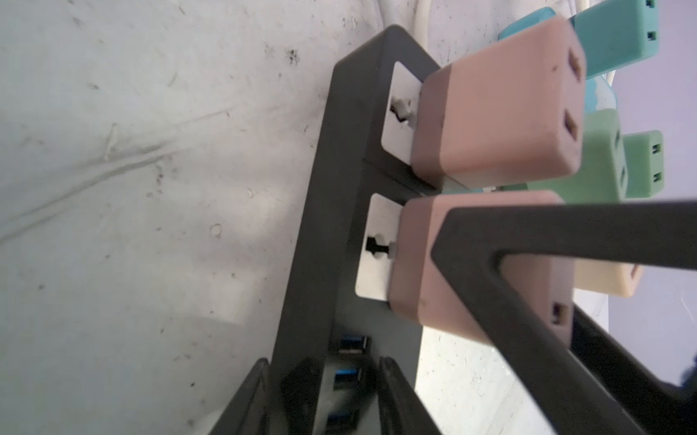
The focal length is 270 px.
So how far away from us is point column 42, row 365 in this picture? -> 64 mm
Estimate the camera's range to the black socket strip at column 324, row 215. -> 103 mm
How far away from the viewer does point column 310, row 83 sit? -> 118 mm
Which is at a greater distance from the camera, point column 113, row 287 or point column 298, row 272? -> Point column 298, row 272
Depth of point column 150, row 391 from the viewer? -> 79 mm
